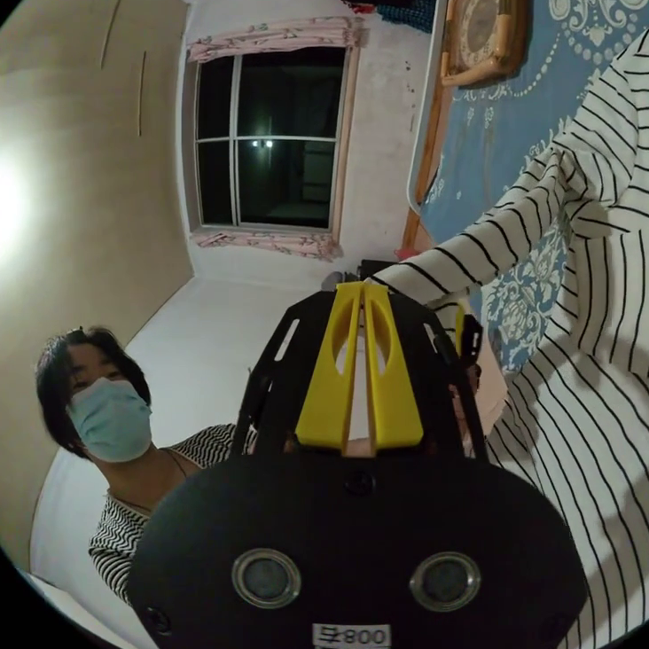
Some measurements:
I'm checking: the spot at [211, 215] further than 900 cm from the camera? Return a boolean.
false
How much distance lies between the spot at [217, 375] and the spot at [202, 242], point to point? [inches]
99.1
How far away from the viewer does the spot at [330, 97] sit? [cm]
275.5
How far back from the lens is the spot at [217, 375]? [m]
3.253
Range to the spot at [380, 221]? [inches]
146.2
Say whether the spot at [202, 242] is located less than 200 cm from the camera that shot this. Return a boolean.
false
